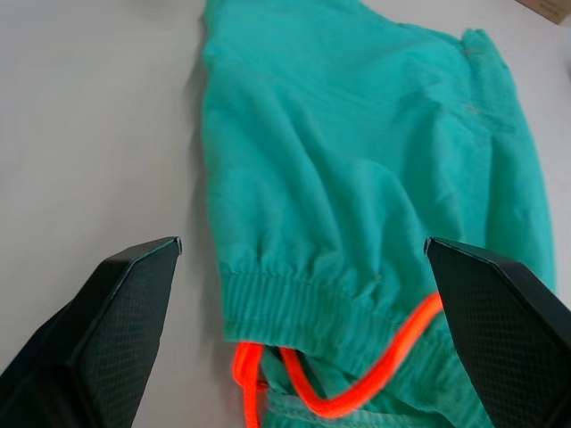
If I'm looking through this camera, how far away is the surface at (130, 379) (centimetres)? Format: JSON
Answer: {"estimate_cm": 7.0}
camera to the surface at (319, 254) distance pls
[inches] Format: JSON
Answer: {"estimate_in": 5.7}
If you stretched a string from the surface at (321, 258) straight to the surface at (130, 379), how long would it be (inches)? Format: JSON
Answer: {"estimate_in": 3.4}
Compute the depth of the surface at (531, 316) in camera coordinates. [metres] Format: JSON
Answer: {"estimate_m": 0.060}
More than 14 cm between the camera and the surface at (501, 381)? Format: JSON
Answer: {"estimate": false}
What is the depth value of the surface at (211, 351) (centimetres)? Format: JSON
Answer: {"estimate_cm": 12.8}
